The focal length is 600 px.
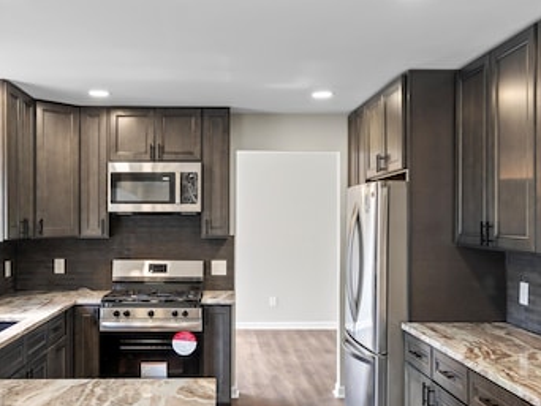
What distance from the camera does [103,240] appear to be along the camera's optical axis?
4.86 meters

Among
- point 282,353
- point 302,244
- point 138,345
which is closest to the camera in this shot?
point 138,345

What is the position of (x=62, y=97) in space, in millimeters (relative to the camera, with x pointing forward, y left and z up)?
(4284, 1507, 764)

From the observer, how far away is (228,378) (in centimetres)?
431

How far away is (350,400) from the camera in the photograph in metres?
4.09

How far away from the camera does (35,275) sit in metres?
4.74

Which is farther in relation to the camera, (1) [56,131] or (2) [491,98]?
(1) [56,131]

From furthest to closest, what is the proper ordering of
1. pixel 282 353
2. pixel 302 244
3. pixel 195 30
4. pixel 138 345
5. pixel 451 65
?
pixel 302 244
pixel 282 353
pixel 138 345
pixel 451 65
pixel 195 30

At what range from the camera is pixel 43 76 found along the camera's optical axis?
12.1 feet

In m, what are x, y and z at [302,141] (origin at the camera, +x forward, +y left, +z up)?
(5.06, -0.26, 0.51)

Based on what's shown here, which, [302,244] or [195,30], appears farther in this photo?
[302,244]

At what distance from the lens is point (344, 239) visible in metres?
4.94

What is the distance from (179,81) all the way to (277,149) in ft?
4.56

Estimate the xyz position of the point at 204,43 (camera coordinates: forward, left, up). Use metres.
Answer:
(3.02, 0.33, 0.79)

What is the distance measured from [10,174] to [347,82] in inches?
89.3

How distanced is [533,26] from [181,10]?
1.56 meters

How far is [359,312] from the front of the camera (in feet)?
12.8

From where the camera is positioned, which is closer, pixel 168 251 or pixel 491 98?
pixel 491 98

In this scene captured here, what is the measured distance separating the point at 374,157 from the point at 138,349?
2150 millimetres

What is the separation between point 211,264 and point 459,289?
2077mm

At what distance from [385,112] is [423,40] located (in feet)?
3.43

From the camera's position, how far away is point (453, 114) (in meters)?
3.68

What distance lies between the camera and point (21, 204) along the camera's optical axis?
4.06 meters
